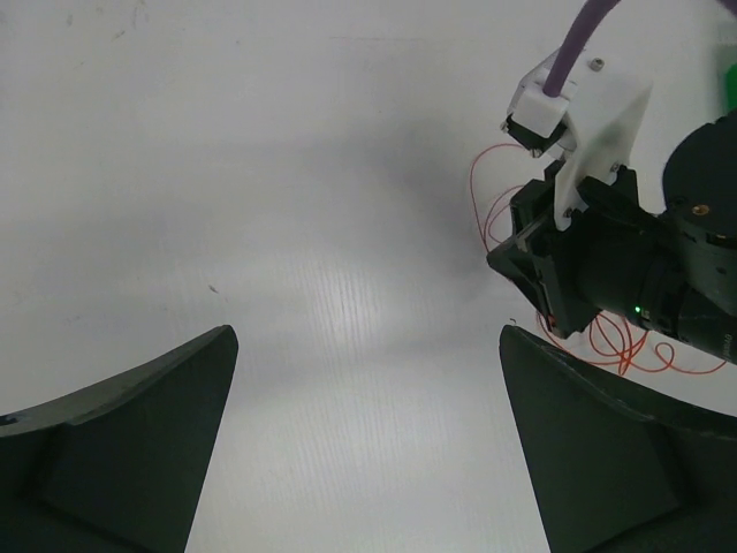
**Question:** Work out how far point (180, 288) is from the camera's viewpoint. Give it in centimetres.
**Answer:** Estimated at 30.2 cm.

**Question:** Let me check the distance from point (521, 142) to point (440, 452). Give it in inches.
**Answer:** I get 9.7 in.

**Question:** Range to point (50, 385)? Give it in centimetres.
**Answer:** Depth: 27.9 cm.

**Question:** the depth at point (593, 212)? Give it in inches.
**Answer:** It's about 9.1 in away.

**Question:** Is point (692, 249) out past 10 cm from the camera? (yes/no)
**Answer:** yes

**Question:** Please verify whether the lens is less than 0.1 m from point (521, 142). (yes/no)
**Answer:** no

